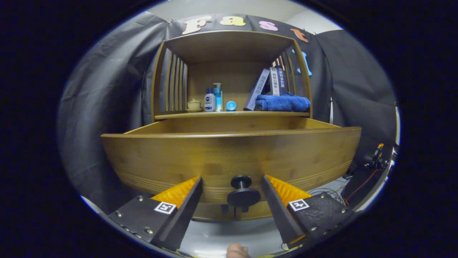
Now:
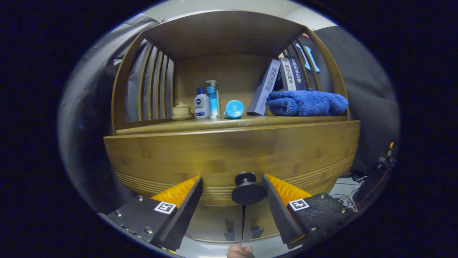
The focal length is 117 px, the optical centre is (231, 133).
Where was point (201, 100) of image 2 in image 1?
[209, 98]
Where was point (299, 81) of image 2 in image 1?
[282, 86]
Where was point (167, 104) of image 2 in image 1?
[183, 99]
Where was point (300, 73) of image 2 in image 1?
[284, 79]
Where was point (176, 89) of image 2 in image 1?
[189, 88]
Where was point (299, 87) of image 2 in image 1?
[282, 90]
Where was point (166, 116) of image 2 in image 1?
[182, 109]
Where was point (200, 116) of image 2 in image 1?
[208, 110]
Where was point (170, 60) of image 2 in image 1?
[185, 64]
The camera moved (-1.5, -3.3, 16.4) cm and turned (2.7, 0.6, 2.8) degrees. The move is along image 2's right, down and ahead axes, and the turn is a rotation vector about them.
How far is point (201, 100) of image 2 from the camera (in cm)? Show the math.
Same point in image 1: (209, 98)
Lens distortion: too large to triangulate
Depth by eye ≈ 39.8 cm
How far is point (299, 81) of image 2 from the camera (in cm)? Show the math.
Same point in image 1: (282, 86)
Lens distortion: too large to triangulate
Depth by eye ≈ 31.7 cm
